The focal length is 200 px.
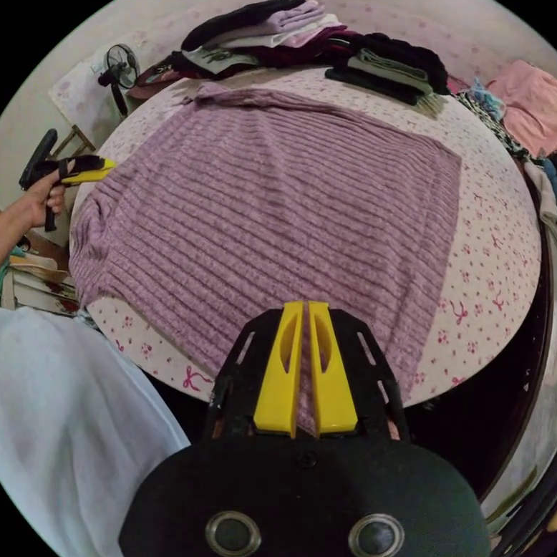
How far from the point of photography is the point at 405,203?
0.235 m

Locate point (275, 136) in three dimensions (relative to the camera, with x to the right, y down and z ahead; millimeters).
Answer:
(-11, -241, 300)

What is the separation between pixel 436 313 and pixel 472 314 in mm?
67

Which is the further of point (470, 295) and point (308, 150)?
point (308, 150)

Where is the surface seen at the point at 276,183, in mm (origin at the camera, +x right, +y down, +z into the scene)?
(-5, -128, 259)

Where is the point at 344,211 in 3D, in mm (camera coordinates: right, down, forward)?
(80, -85, 237)

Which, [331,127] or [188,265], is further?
[331,127]

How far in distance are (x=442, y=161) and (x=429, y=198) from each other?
13.4 centimetres

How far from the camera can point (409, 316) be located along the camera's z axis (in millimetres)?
191

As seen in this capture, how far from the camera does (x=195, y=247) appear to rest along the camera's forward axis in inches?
9.67

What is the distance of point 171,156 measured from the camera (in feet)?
1.024

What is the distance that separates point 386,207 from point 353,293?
129 millimetres

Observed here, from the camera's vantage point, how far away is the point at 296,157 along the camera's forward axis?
0.275 m

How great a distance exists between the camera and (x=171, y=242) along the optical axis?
255 millimetres

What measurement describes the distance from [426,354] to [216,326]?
0.791 ft

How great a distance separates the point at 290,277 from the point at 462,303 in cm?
22.7

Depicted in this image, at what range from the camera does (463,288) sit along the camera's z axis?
19.5 centimetres

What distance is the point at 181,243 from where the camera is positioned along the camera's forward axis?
9.89 inches

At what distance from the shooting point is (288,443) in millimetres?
43

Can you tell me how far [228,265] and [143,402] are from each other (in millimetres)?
199
